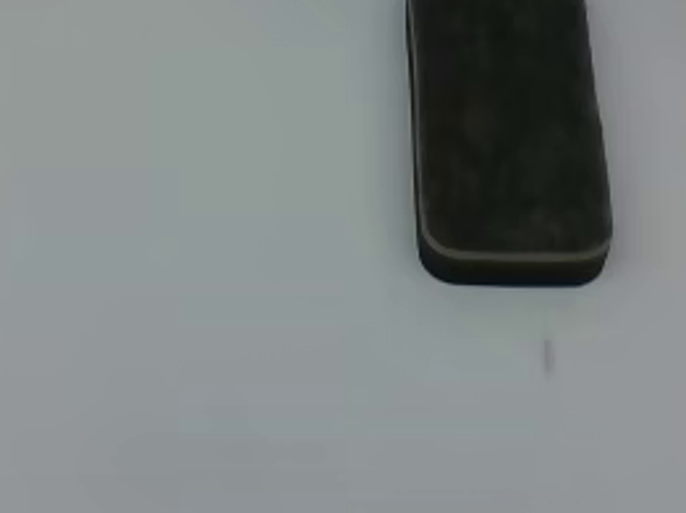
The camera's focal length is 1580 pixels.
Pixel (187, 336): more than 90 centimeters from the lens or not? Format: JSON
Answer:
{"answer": false}
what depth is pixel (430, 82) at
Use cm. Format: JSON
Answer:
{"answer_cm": 44.9}
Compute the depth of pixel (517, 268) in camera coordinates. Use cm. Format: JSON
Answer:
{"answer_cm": 42.1}
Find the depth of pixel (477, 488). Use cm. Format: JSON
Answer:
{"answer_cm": 40.1}
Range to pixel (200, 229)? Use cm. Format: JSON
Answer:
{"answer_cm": 43.7}
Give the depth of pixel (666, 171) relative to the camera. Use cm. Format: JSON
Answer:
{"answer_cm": 45.6}
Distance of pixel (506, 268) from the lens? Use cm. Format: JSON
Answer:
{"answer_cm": 42.1}
